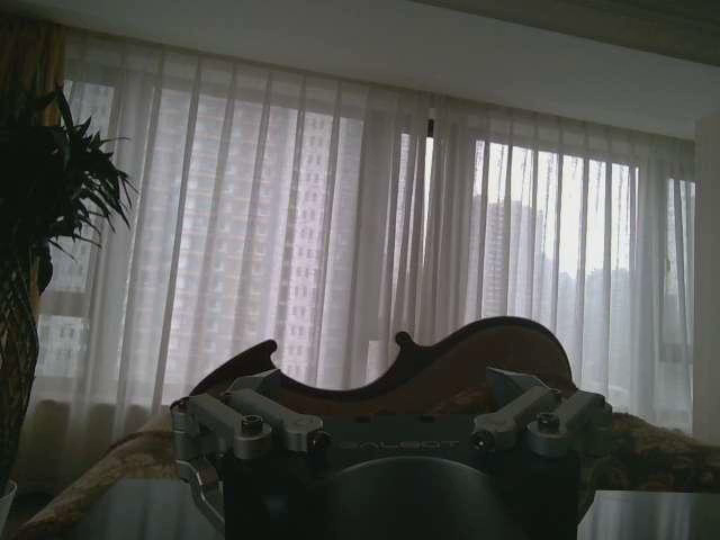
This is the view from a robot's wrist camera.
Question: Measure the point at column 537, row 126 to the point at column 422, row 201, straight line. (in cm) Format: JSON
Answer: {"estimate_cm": 93.7}

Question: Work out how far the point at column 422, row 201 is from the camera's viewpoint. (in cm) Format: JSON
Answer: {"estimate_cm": 261.3}

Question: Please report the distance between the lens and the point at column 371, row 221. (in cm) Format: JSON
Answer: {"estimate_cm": 253.3}

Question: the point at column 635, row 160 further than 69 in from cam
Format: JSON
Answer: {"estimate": true}

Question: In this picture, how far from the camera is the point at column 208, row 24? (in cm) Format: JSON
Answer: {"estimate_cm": 201.0}

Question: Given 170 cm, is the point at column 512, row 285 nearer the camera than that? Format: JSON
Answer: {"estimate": false}

